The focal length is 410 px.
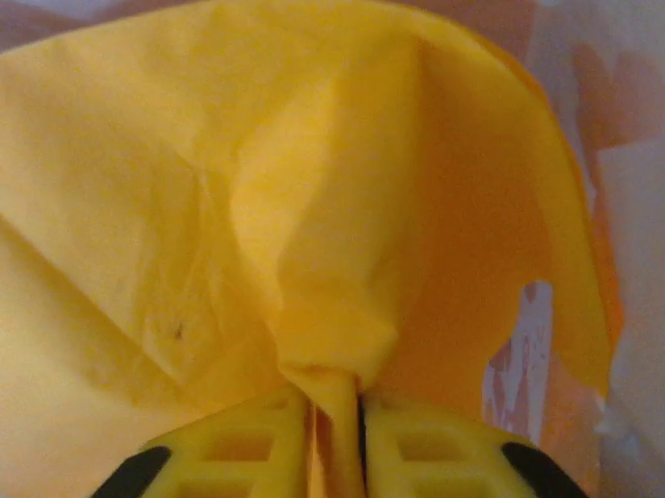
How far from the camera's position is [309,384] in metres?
0.074

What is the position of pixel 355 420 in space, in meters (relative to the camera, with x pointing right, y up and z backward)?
(0.005, -0.030, -0.071)

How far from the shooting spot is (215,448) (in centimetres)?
6.8

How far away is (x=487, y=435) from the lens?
66 mm

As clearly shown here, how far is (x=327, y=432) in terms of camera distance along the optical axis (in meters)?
0.069

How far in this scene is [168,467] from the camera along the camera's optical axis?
5.8 cm

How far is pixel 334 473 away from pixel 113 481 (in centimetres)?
3.3

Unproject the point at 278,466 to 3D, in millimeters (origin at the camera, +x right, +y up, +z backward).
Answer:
(-7, -31, -58)

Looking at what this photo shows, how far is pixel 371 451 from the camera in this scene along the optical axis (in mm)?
63

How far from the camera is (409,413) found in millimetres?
74

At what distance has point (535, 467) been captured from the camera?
2.25 inches

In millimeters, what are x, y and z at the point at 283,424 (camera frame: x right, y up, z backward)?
(-8, -30, -70)

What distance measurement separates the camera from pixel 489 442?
0.064 metres
